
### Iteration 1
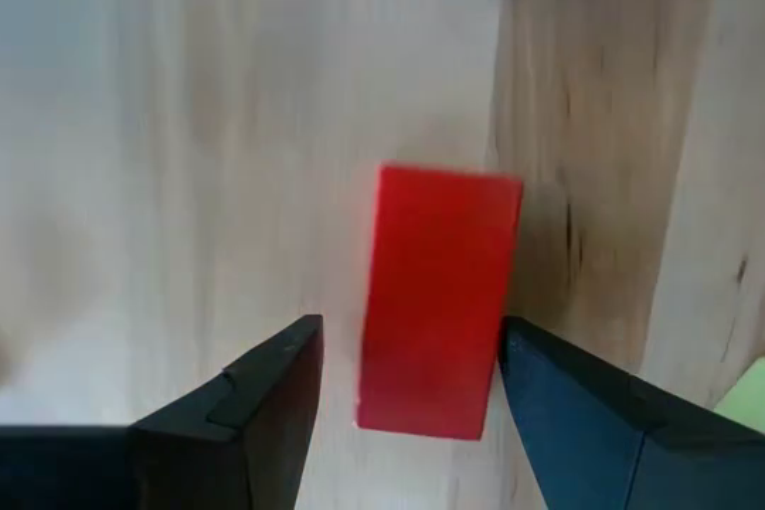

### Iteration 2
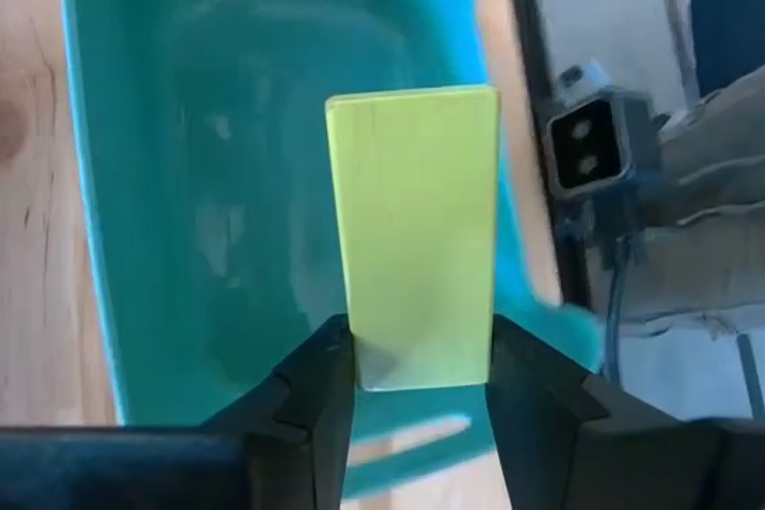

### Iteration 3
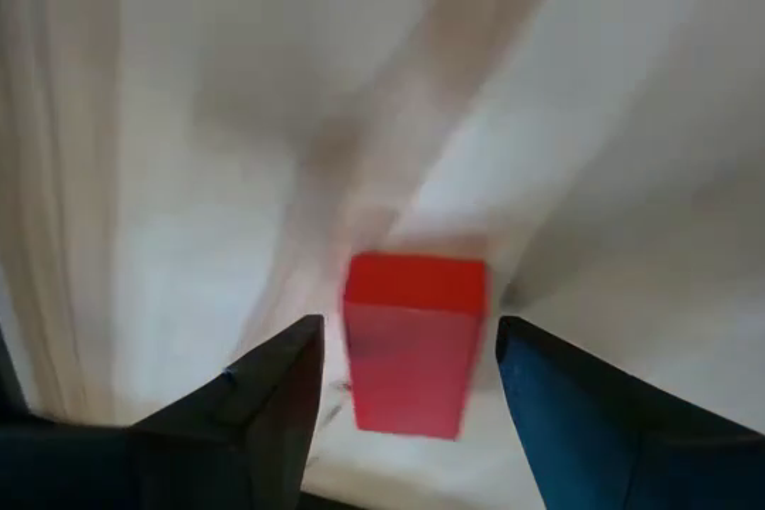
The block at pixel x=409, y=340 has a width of 0.030 m.
